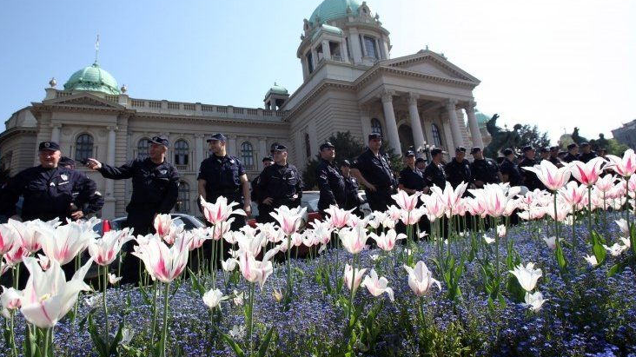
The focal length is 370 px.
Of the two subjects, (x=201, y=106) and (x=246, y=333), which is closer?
(x=246, y=333)

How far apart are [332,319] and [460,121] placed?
1482 inches

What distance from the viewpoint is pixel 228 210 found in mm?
2586

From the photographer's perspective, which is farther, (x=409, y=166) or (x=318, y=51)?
(x=318, y=51)

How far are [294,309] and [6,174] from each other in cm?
3339

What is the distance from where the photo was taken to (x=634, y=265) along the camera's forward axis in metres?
2.66

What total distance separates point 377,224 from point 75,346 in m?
2.29

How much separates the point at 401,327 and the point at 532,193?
9.16 feet

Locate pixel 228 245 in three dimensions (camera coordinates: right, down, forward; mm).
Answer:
(-1428, 1071, 5966)

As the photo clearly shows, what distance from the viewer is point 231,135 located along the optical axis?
3589 cm

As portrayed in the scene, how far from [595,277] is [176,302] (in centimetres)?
280

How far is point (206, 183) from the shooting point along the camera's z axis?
5.45 m

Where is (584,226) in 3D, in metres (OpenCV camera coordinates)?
(3.55, 0.64, 4.98)

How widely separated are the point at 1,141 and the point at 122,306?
4430cm

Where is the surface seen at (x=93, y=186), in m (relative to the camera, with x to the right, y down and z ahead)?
(-3.00, 0.10, 4.95)

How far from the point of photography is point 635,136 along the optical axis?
73.3 meters

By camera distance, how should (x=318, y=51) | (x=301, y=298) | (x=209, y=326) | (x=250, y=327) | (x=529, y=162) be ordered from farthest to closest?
(x=318, y=51)
(x=529, y=162)
(x=301, y=298)
(x=209, y=326)
(x=250, y=327)

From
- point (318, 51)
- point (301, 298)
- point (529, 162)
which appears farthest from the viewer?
point (318, 51)

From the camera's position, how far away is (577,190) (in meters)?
2.66

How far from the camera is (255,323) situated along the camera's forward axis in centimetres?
229

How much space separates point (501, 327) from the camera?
1937 millimetres

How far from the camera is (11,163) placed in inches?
1324

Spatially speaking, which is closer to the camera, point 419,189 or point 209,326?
point 209,326
